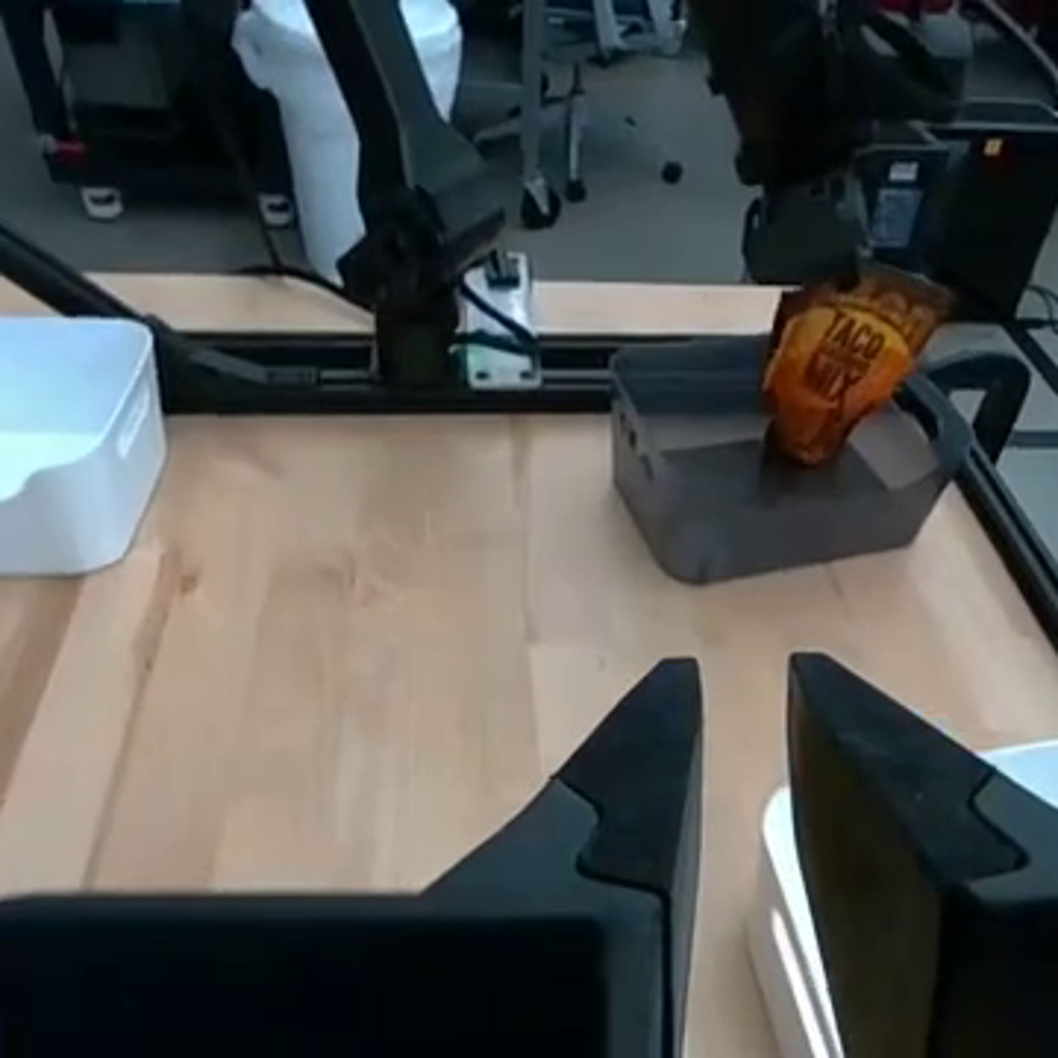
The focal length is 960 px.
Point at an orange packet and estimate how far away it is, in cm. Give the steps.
Location: (844, 371)
Edge pixels: (776, 447), (891, 269)
Span in the image = sqrt((891 - 776)**2 + (447 - 269)**2) = 212 px
Real span ~ 12.4 cm
Depth = focal length * real span / span in the image = 960 * 12.4 / 212 = 56.2 cm
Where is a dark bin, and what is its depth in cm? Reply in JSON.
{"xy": [774, 468], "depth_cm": 57.1}
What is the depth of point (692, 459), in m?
0.560
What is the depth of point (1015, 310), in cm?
259.9
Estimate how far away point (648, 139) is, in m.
3.291
